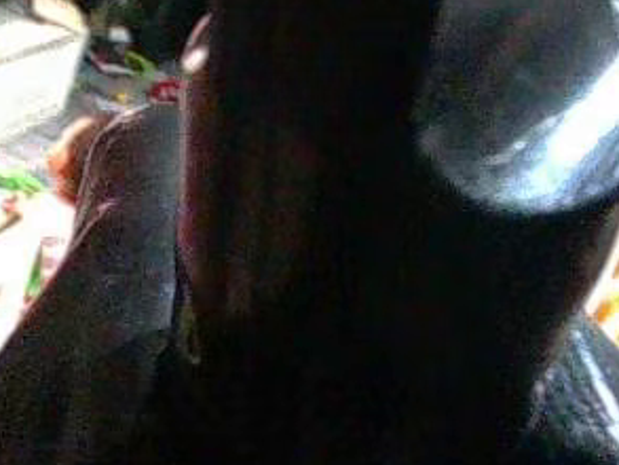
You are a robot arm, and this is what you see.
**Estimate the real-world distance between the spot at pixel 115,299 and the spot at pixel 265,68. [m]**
0.020 m.

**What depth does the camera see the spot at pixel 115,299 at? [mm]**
62 mm.

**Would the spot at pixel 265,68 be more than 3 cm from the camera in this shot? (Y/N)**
Y.

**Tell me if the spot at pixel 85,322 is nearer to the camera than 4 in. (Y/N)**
Y.

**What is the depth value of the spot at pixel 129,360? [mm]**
60 mm.

